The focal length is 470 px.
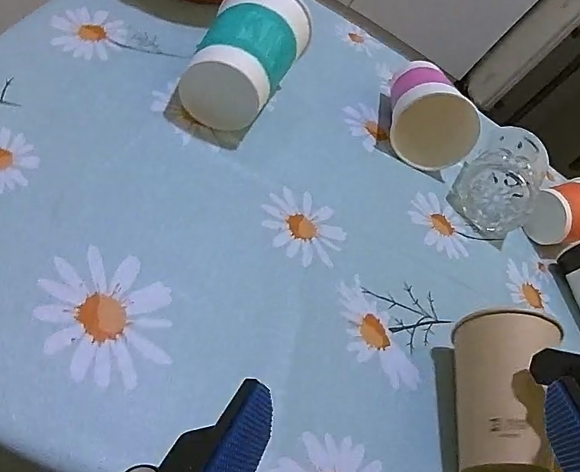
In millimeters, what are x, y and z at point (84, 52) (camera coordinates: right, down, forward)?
(-147, -123, 285)

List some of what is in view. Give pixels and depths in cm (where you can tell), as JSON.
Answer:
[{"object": "clear glass cup", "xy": [501, 187]}, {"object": "daisy tablecloth", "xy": [104, 214], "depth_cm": 23.0}]

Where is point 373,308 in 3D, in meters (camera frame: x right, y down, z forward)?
(0.050, 0.043, 0.277)

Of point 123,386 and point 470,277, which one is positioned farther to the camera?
point 470,277

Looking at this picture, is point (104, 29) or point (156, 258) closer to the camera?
point (156, 258)

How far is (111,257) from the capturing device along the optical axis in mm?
219

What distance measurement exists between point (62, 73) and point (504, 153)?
343 millimetres

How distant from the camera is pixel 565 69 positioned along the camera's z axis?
112.8cm

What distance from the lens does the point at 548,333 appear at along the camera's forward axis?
0.733ft

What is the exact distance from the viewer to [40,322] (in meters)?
0.18

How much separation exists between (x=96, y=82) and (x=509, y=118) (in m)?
1.33

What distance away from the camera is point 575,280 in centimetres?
38.5

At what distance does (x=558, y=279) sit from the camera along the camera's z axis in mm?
406

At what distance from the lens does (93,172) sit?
0.24 m

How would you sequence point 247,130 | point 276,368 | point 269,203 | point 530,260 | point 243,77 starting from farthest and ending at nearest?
point 530,260 > point 247,130 > point 269,203 > point 243,77 > point 276,368

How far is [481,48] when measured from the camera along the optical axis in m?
1.52

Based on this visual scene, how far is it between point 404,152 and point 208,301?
0.23 meters

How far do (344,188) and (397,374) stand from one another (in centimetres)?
13.8
